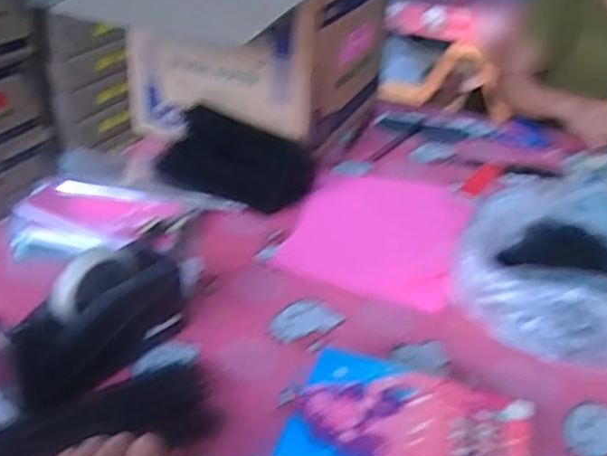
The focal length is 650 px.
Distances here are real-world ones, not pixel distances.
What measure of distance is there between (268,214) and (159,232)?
168mm

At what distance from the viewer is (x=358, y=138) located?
1.229 m

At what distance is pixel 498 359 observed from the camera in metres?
0.731

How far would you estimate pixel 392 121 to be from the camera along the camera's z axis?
4.291ft

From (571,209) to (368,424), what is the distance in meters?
0.437

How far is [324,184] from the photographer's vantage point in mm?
1052

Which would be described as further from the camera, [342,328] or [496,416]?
[342,328]

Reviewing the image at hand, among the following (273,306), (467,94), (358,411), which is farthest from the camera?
(467,94)

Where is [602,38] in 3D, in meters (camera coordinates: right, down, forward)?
(0.602, -0.383, 1.329)

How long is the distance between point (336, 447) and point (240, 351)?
0.190 m

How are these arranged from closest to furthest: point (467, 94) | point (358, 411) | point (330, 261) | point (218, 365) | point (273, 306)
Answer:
1. point (358, 411)
2. point (218, 365)
3. point (273, 306)
4. point (330, 261)
5. point (467, 94)

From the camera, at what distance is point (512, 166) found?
1.163 m

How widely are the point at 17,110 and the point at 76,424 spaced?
1937mm

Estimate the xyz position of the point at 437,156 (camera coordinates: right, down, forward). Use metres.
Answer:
(0.243, -0.132, 1.195)

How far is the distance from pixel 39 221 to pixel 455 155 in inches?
28.68

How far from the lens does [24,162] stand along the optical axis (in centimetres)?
223.1

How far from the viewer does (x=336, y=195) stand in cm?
102.0

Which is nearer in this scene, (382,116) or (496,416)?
(496,416)

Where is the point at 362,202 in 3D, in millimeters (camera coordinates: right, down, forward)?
(90, -40, 1008)

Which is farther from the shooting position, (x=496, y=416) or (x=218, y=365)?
(x=218, y=365)

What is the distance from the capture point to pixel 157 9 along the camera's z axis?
1.066 meters

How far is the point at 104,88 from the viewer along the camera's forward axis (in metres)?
2.449

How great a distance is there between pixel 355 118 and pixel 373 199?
328mm
